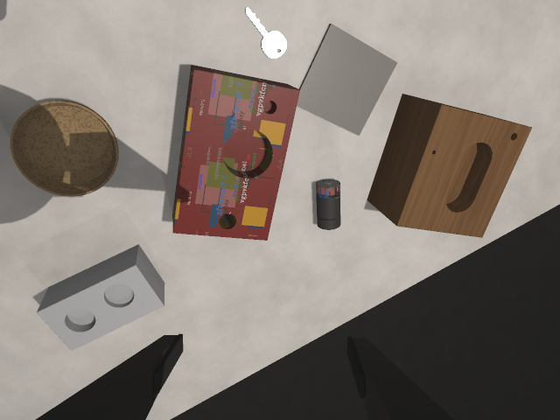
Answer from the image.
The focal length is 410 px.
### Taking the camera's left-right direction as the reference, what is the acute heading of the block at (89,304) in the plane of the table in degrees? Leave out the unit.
22

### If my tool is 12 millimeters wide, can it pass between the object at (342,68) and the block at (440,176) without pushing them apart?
Yep

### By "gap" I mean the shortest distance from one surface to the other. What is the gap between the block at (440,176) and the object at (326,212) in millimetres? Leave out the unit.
38

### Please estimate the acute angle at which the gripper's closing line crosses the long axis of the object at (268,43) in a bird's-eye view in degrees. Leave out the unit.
51

